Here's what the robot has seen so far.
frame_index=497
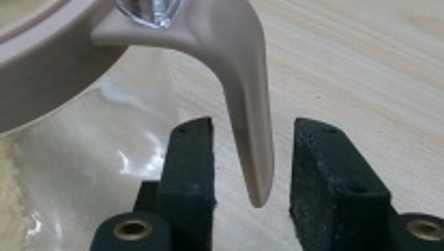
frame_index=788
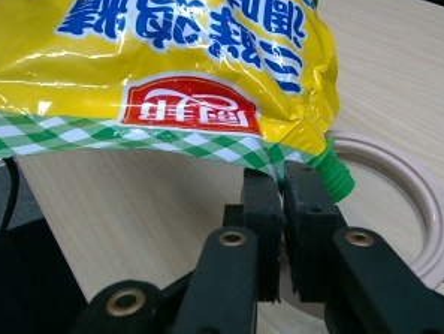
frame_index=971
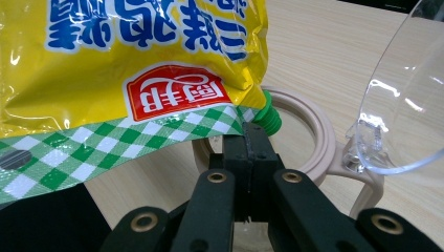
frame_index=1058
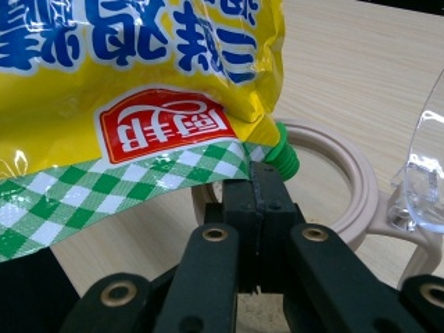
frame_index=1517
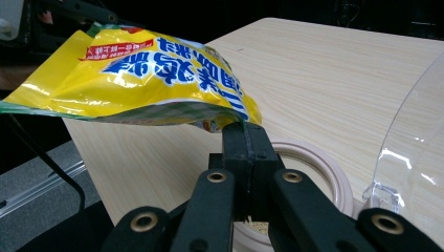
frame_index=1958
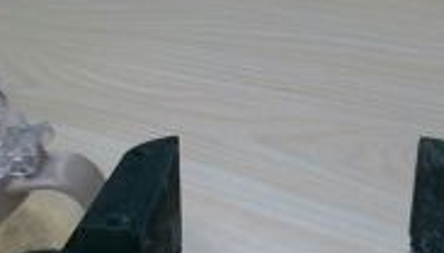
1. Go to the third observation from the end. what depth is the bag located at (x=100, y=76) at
0.090 m
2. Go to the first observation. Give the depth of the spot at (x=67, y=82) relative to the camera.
0.089 m
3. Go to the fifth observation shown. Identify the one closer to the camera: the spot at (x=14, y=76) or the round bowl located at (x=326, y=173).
the round bowl located at (x=326, y=173)
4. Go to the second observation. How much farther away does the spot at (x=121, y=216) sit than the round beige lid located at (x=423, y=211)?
0.118 m
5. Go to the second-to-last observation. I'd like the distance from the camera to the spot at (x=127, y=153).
0.316 m
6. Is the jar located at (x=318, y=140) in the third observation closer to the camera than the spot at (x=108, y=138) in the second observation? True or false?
false
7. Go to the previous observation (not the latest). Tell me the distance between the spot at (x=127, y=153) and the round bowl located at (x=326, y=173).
0.265 m
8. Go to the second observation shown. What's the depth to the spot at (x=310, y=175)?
0.090 m
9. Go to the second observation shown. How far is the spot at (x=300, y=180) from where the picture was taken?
0.088 m
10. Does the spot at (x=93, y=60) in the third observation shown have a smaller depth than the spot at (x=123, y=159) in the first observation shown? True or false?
true
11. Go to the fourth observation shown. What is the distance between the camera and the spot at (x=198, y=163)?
0.092 m
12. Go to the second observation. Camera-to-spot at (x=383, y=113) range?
0.300 m
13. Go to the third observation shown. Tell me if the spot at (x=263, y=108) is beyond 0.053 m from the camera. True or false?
true
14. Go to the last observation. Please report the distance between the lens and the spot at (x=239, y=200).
0.294 m
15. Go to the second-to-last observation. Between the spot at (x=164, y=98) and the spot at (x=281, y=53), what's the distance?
0.441 m
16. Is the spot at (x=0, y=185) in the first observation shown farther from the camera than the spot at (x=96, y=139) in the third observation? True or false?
true
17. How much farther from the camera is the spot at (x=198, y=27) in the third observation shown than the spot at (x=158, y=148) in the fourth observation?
0.024 m
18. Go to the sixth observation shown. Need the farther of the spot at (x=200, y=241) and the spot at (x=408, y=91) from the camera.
the spot at (x=408, y=91)
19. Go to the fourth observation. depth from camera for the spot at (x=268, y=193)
0.086 m
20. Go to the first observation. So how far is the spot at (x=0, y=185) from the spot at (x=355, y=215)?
0.143 m
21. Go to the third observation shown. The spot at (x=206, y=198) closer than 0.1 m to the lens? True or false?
true
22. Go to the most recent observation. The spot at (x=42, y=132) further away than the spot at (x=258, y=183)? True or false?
false
